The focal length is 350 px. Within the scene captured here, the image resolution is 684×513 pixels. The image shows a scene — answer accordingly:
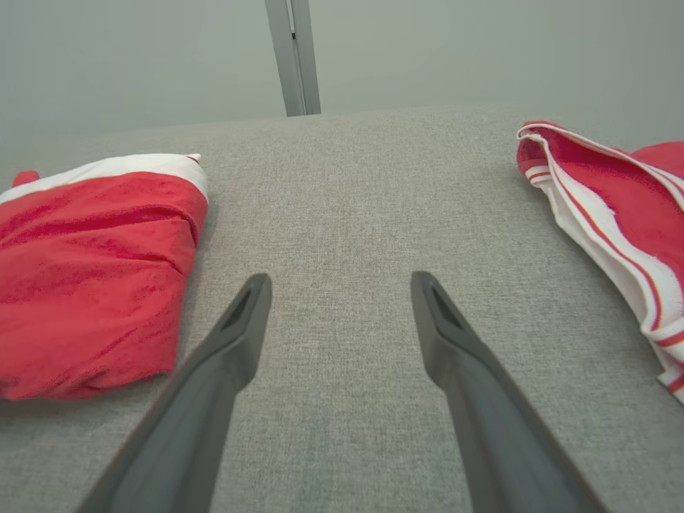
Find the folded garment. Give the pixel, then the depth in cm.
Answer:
(58, 277), 16.9 cm

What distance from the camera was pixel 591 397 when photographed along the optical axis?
0.153 meters

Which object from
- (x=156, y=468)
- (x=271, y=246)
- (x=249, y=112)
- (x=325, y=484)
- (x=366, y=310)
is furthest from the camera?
(x=249, y=112)

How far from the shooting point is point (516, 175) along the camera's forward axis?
26.9 cm

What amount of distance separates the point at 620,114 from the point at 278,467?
0.902m

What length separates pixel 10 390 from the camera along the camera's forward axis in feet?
0.447

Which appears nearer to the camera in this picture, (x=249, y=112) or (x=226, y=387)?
(x=226, y=387)

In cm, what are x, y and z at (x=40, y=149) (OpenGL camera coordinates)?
(-37.2, 13.2, -40.7)

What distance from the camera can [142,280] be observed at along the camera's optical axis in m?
0.173

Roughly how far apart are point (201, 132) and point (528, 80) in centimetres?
63.0

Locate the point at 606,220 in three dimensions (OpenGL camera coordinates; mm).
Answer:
(147, 20, -199)

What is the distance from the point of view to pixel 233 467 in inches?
5.64

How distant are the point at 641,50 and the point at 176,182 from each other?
84.6 centimetres

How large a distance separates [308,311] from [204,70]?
68.2 cm

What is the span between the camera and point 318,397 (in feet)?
0.523

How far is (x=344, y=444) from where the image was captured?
0.147 metres

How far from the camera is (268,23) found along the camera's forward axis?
2.062ft

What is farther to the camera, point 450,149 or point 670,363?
point 450,149
